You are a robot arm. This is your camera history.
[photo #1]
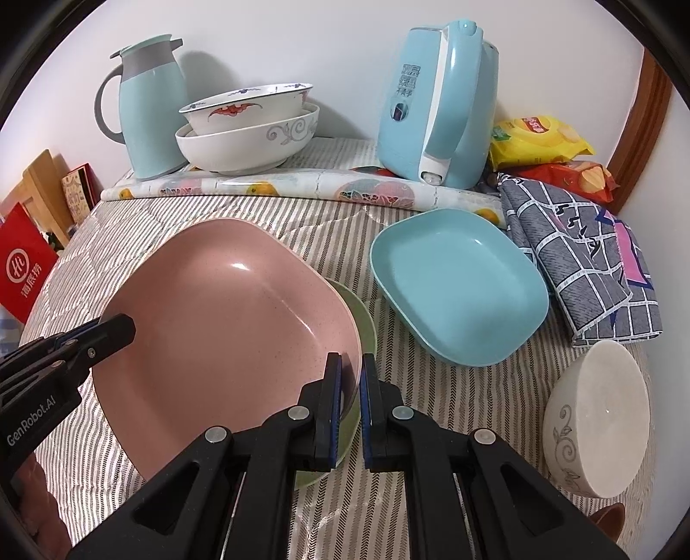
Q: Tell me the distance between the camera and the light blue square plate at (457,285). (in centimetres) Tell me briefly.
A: About 21.3 centimetres.
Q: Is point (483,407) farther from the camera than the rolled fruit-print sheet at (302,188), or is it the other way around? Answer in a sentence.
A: My answer is the rolled fruit-print sheet at (302,188).
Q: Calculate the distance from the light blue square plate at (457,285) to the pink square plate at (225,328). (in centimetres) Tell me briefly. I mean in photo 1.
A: roughly 18.1 centimetres
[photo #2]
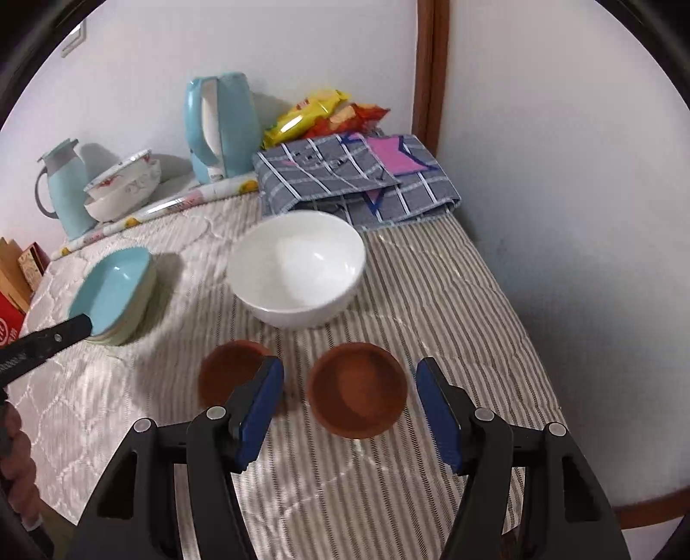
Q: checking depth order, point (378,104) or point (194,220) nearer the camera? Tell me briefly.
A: Point (194,220), it seems.
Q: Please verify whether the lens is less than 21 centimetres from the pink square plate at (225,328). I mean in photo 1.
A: Yes
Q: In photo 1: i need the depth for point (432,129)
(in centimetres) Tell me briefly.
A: About 19.7 centimetres.
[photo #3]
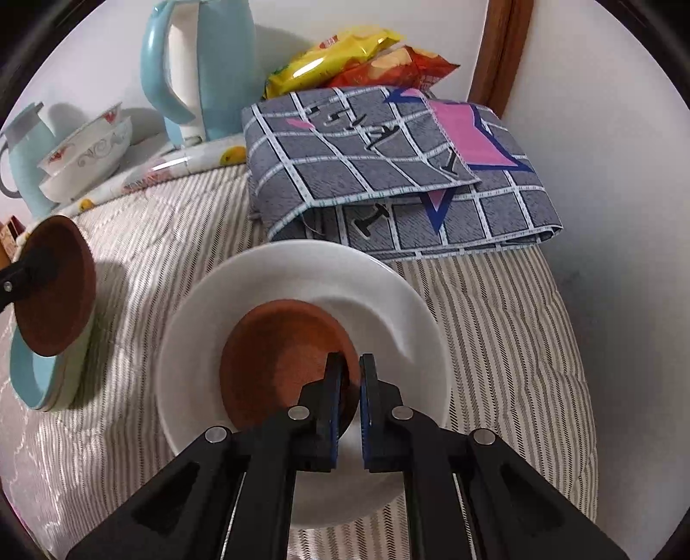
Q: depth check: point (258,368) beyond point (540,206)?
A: No
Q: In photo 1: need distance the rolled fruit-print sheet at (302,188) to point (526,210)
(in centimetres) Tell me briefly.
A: About 22.8 centimetres apart.
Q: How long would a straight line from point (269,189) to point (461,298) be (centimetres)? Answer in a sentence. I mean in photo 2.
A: That's roughly 25.8 centimetres.
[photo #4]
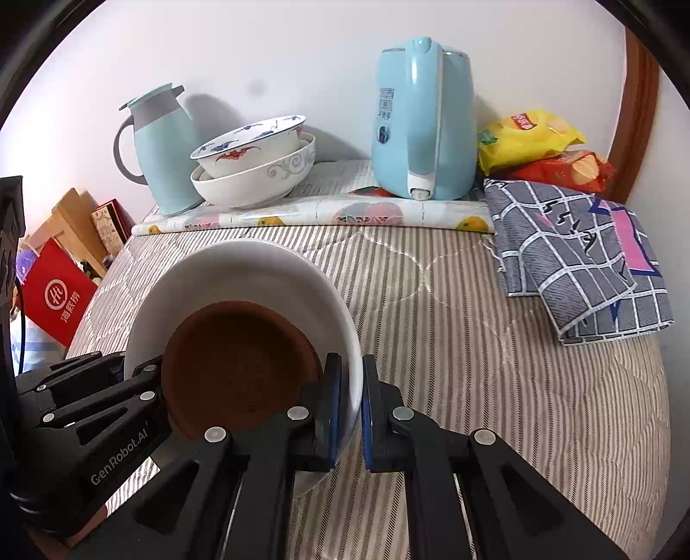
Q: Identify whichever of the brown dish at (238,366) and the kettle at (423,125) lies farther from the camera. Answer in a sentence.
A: It's the kettle.
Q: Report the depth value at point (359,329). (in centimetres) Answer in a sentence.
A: It's 23.1 centimetres away.
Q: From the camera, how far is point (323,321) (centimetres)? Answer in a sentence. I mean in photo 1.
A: It's about 13.3 centimetres away.
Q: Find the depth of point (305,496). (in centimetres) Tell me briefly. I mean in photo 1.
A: Depth: 12.6 centimetres.
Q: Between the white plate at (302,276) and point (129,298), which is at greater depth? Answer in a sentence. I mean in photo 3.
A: Point (129,298), it's more distant.
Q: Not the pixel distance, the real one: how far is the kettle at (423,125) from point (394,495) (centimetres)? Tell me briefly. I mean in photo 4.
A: roughly 29.7 centimetres
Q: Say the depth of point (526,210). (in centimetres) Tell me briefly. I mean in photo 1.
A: Estimated at 20.5 centimetres.
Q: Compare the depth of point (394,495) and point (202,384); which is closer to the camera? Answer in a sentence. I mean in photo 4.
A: That's point (202,384).
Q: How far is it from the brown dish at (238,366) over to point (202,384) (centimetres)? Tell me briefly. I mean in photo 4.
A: Looks like 2.0 centimetres.
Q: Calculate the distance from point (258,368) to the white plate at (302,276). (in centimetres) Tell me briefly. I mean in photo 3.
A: About 5.0 centimetres apart.
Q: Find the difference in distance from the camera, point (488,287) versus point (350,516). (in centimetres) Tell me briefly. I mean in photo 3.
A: Roughly 11.3 centimetres farther from the camera.
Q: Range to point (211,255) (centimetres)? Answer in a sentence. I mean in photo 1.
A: It's 14.7 centimetres away.
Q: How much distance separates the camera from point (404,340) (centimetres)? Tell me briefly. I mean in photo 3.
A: Somewhere near 11.4 centimetres.
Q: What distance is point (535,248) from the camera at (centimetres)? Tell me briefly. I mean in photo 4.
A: Roughly 19.1 centimetres.
